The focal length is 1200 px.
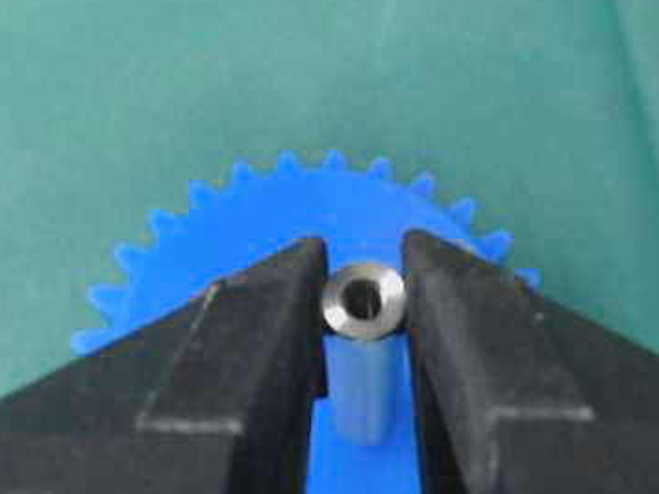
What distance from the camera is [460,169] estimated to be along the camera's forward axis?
27.8cm

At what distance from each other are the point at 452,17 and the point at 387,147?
3.8 centimetres

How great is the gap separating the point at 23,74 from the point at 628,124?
0.145 metres

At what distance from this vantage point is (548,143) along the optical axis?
28.0 centimetres

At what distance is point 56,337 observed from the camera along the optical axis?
10.45 inches

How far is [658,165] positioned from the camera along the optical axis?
27.6 centimetres

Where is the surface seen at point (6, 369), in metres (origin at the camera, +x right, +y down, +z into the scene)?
(-0.070, 0.027, 0.264)

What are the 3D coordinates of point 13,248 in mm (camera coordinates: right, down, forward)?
(-72, 0, 275)

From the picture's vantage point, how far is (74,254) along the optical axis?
0.898 ft

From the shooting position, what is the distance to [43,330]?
0.267m

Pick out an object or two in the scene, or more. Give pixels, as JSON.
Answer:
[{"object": "silvery shaft", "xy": [367, 302]}, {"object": "gear", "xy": [260, 222]}]

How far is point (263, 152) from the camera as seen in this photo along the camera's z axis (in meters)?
0.282

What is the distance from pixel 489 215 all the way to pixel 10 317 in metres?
0.110

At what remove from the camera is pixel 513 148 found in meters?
0.280

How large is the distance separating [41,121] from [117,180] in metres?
0.025
